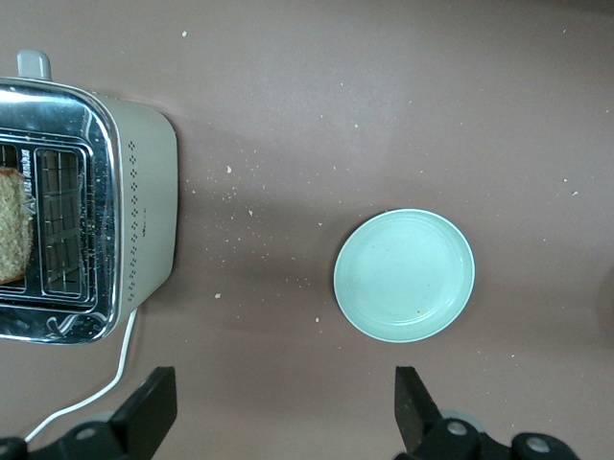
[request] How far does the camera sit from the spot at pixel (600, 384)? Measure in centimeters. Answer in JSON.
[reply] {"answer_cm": 59.0}
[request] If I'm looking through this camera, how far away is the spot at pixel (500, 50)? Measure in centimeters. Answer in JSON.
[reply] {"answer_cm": 47.5}
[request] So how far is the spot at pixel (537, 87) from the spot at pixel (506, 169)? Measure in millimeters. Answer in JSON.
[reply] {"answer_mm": 110}
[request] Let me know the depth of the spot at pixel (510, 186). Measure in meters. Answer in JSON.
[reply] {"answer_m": 0.515}
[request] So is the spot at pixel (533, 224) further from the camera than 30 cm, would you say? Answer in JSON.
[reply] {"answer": true}
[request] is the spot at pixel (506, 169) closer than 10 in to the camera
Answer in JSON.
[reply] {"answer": false}
